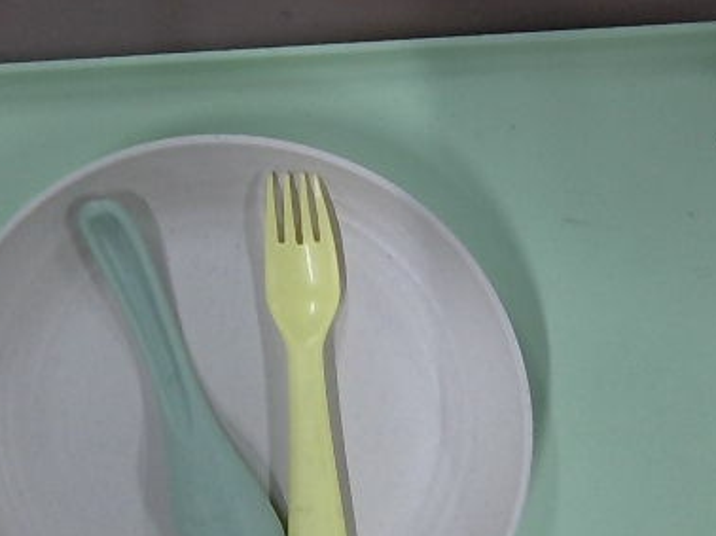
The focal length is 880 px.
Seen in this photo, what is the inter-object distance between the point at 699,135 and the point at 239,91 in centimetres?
16.1

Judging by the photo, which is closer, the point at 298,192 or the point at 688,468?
the point at 298,192

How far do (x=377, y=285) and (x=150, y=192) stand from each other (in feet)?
0.277

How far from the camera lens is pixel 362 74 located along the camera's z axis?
30.7cm

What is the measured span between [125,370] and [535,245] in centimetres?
15.2

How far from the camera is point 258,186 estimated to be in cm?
30.2

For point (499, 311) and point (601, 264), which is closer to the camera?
point (499, 311)

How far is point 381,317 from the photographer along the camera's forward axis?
311 millimetres

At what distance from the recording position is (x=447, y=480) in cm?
31.5

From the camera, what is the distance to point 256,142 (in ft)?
0.950

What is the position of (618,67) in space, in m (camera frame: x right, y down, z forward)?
(0.090, -0.069, 0.310)

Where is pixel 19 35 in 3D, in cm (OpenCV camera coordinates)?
(-11.5, -7.9, 30.1)

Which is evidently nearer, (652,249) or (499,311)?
(499,311)

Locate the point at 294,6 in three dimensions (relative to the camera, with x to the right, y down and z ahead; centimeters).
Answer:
(-2.2, -8.9, 30.4)

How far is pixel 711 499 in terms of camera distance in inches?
12.69

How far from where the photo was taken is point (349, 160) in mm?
309

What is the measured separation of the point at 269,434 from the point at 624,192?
15.2cm

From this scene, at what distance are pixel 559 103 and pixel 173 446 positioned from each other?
18.0 centimetres

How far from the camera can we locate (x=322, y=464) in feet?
0.995

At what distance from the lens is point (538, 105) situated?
310mm

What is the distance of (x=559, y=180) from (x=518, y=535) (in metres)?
0.130
